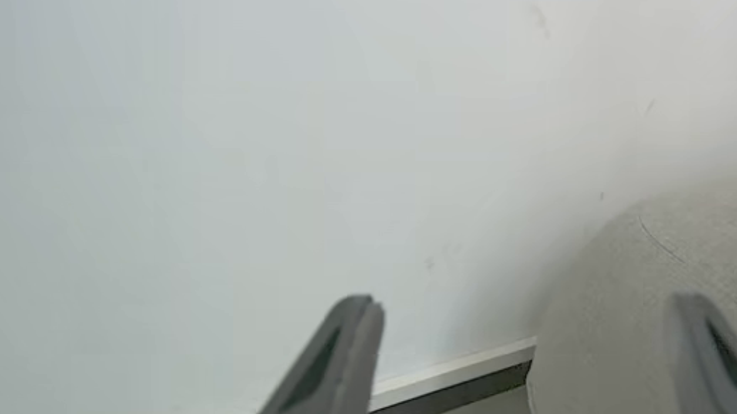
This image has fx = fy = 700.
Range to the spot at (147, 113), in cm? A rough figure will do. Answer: 47 cm
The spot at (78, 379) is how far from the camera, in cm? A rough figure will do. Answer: 54 cm
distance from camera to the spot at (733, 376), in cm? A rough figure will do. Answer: 8 cm
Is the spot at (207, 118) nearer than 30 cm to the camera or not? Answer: no
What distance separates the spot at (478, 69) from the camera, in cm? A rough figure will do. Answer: 56 cm
